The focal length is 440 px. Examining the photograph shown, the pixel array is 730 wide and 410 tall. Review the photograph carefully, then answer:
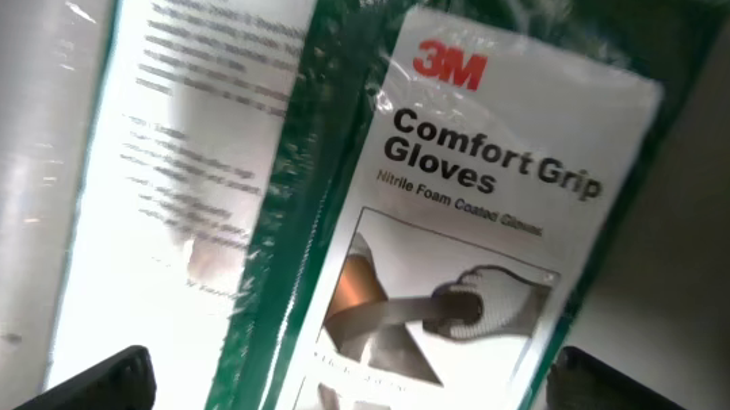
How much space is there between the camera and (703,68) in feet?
0.339

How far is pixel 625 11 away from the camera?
10.3 cm

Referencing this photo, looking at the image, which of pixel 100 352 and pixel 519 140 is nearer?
pixel 519 140

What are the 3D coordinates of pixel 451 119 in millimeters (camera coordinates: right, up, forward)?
(21, 21, 108)

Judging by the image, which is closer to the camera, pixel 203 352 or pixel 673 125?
pixel 673 125

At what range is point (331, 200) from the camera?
0.114m

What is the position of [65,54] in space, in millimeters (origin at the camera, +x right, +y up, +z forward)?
(-83, 42, 119)

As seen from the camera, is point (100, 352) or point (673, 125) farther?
point (100, 352)

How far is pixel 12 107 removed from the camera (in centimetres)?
12.2

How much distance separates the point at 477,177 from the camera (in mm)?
110

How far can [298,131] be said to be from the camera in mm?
112

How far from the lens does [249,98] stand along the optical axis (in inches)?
4.42

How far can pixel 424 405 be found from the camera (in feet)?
0.400

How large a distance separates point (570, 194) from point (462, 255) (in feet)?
0.099

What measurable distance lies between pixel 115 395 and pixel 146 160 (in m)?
0.064

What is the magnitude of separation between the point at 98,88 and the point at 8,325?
0.086 metres

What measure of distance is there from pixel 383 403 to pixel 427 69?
0.091 meters

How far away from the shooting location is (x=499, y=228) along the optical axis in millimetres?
112

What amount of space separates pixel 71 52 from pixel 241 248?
7.2 centimetres

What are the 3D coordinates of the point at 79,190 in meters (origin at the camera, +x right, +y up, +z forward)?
(-0.084, 0.004, 0.125)

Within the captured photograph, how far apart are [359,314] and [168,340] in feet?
0.191
